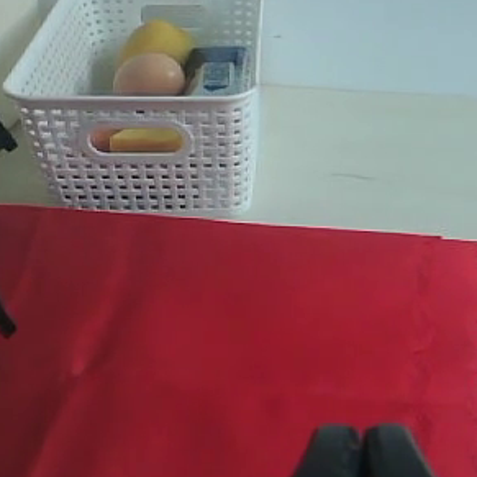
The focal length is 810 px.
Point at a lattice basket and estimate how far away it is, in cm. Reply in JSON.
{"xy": [66, 69], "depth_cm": 58.0}
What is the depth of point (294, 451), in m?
0.372
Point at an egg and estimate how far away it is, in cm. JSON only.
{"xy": [146, 74], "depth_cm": 57.6}
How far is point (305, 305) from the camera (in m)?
0.446
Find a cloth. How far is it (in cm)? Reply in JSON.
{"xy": [182, 349], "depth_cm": 42.1}
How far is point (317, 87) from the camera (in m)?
0.687
